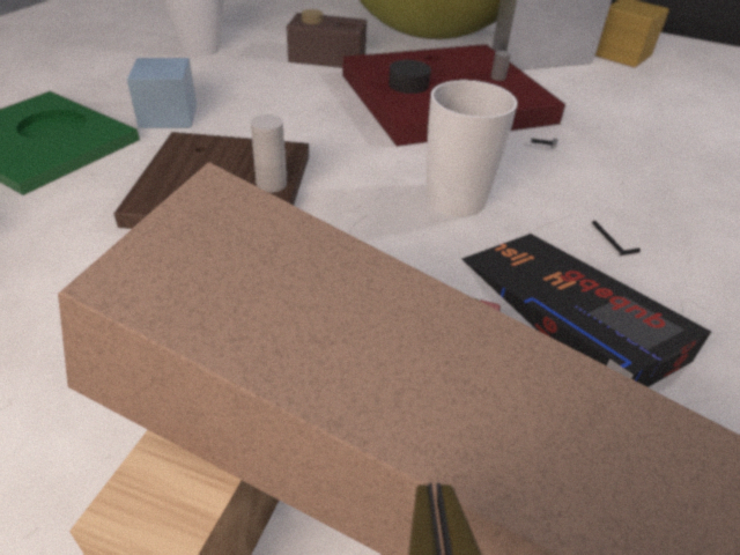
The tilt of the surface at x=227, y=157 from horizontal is 0°.
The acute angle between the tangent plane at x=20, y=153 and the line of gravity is 90°.
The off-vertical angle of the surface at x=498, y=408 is 74°.
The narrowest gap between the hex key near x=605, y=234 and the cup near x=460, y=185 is 0.06 m.
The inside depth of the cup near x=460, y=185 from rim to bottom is 0.07 m.
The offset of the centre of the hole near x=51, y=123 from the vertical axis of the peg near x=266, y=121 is 0.17 m.
